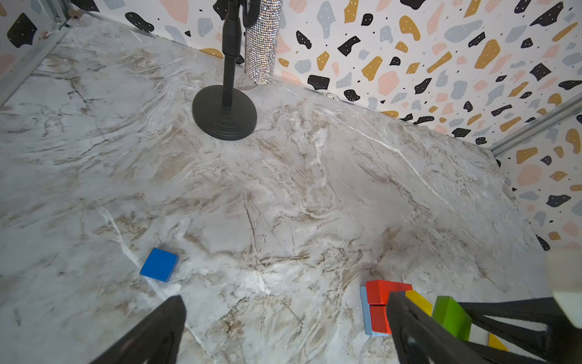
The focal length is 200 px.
[request] Compare the blue cube at pixel (x=160, y=263) and the microphone stand at pixel (x=223, y=109): which one is farther from the gripper's fingertips?
A. the blue cube
B. the microphone stand
[reply] B
[request] The camera is staying still. Which way should the lime-green wooden block at pixel (x=449, y=314) move so it's centred from side to side in the photo?
A. right
B. left
[reply] B
[request] Gripper should approach the lime-green wooden block at pixel (x=449, y=314). Up or down in the image?
A. up
B. down
[reply] B
